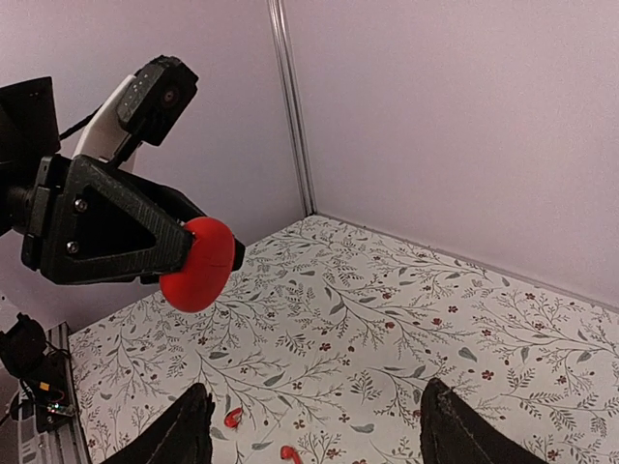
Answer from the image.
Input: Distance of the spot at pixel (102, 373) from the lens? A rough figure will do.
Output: In camera coordinates, the spot at pixel (102, 373) has a depth of 18 inches.
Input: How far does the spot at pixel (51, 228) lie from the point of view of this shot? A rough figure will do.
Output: The spot at pixel (51, 228) is at a depth of 5 inches.
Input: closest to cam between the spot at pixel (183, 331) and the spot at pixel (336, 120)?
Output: Of the spot at pixel (183, 331) and the spot at pixel (336, 120), the one in front from the camera's view is the spot at pixel (183, 331).
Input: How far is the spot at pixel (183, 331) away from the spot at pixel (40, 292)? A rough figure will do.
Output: In the real scene, the spot at pixel (183, 331) and the spot at pixel (40, 292) are separated by 15 inches, point to point.
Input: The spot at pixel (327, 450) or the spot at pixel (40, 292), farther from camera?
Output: Depth comparison of the spot at pixel (327, 450) and the spot at pixel (40, 292): the farther is the spot at pixel (40, 292).
